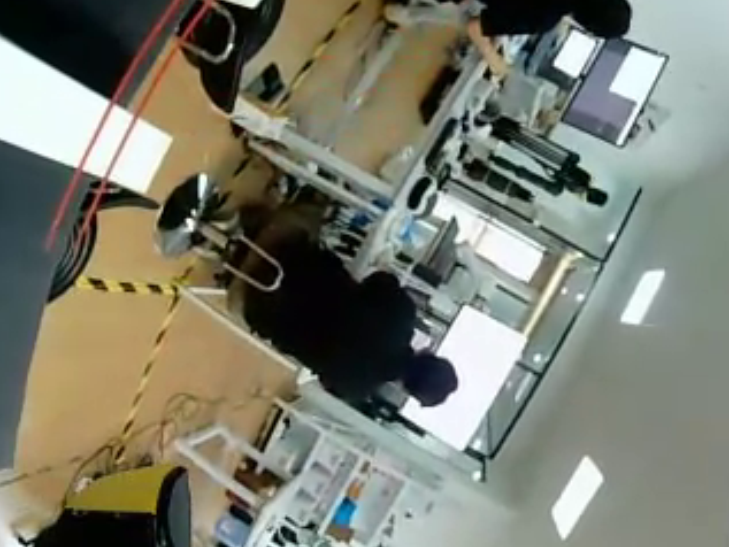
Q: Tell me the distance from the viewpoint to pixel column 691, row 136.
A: 11.8 feet
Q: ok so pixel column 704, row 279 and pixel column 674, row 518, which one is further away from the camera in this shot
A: pixel column 704, row 279
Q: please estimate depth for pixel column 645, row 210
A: 17.1 feet
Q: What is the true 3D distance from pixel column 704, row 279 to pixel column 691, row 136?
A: 4.9 feet
